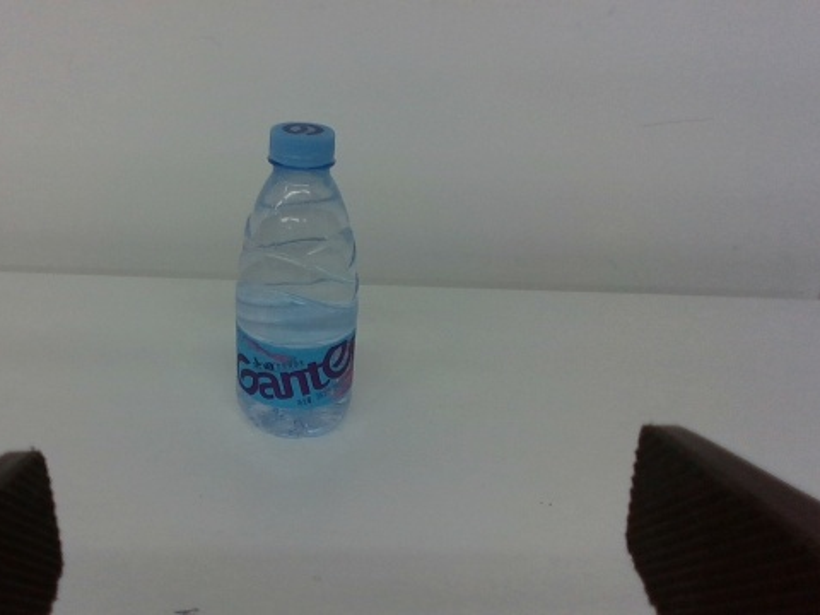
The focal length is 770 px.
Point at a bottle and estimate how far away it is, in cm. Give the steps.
Pixel: (299, 274)
Endpoints: (238, 280), (357, 280)
Apparent size = 357 - 238 = 119 px
True size ~ 6.3 cm
Depth = focal length * true size / apparent size = 770 * 6.3 / 119 = 40.8 cm
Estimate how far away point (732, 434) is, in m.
0.474
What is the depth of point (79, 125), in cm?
60.6
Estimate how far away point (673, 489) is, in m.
0.105
